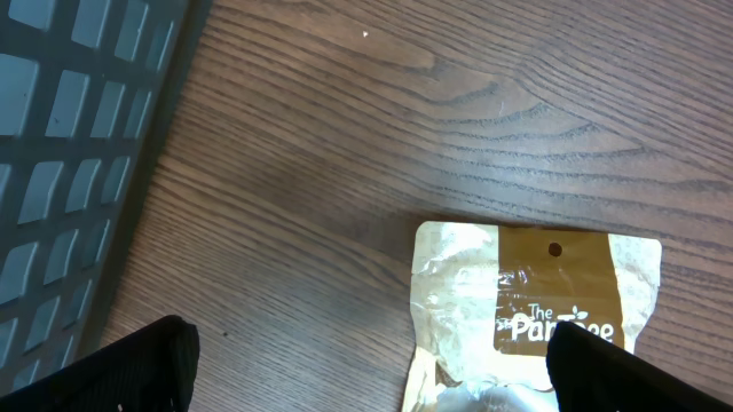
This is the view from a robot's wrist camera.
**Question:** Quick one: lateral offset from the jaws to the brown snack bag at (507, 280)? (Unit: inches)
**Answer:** 2.9 inches to the right.

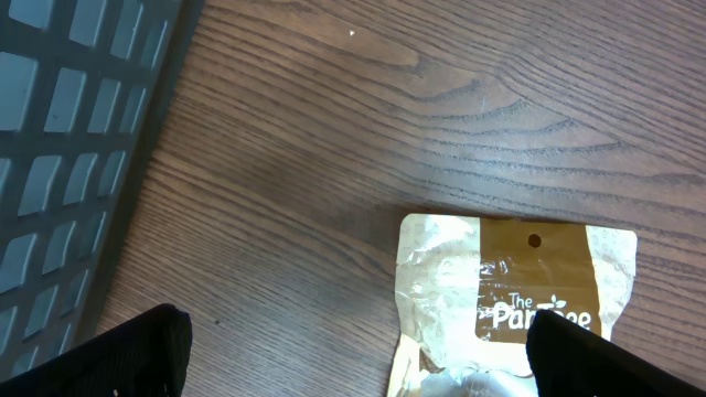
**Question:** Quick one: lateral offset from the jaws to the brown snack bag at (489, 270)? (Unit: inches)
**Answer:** 2.9 inches to the right.

